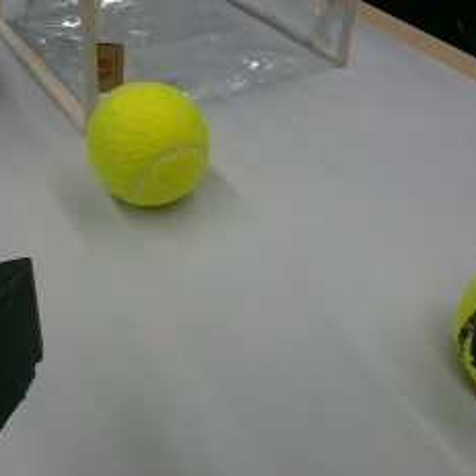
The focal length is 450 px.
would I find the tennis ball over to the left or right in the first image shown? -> left
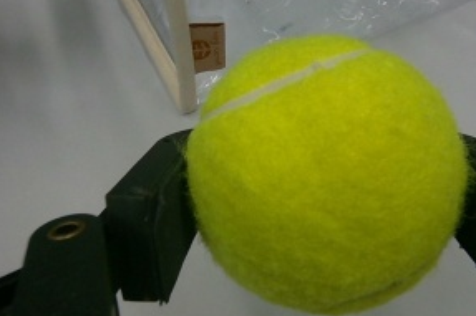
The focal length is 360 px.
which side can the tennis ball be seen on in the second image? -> right
